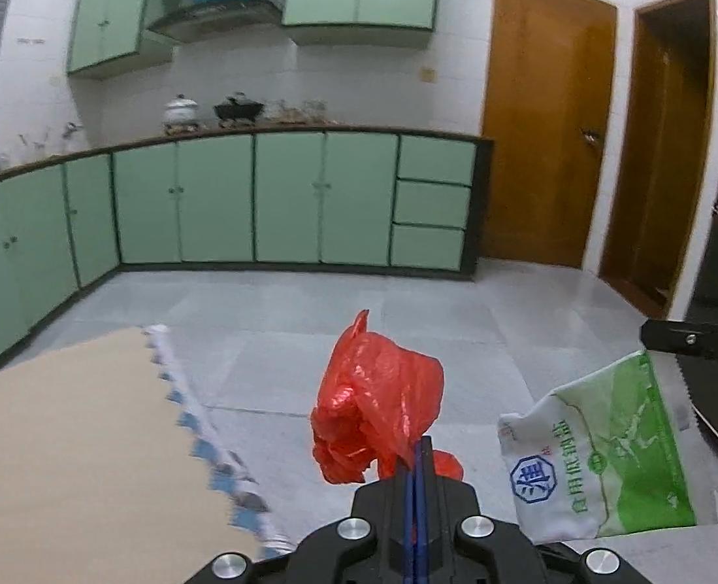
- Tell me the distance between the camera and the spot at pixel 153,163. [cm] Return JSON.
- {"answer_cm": 197}
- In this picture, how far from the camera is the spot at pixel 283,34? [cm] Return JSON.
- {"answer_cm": 214}
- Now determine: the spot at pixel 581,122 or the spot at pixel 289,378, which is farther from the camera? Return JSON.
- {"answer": "spot at pixel 581,122"}
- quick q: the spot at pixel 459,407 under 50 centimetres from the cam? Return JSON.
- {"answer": false}
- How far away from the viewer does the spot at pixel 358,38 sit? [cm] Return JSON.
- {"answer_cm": 202}
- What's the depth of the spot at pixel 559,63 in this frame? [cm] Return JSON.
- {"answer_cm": 207}
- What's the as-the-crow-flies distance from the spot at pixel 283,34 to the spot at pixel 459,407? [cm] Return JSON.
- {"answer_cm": 238}
